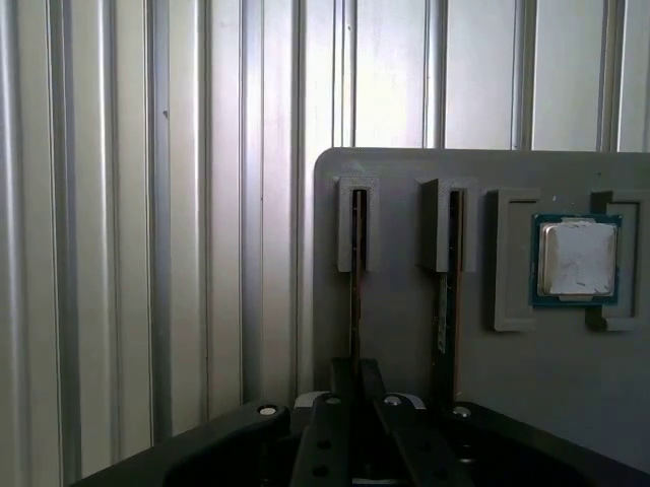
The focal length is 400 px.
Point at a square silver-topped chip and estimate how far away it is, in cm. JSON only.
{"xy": [576, 246], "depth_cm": 15.8}
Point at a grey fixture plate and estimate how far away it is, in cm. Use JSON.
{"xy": [563, 369], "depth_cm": 17.4}
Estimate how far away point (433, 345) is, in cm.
17.0
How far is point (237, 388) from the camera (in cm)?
17.5
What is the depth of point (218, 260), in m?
0.172
